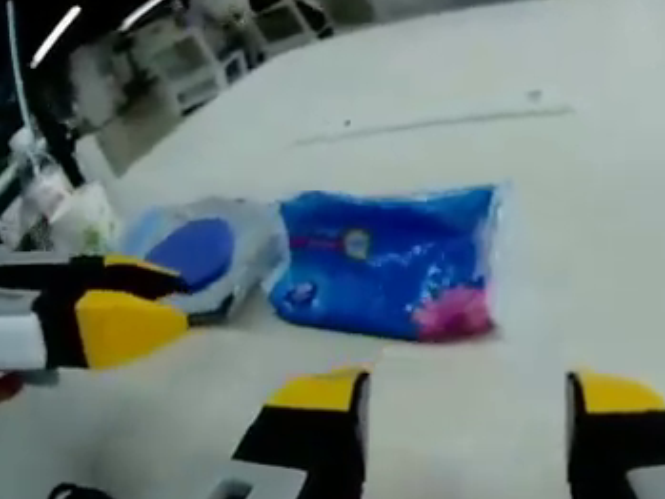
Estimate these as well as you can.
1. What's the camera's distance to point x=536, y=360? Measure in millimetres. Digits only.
151
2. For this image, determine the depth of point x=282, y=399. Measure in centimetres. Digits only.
9.3
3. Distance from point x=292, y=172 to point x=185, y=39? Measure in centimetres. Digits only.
255.7
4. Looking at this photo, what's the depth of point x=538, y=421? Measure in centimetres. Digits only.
13.2
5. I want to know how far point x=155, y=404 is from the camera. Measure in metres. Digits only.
0.227
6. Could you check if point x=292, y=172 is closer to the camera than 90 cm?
Yes
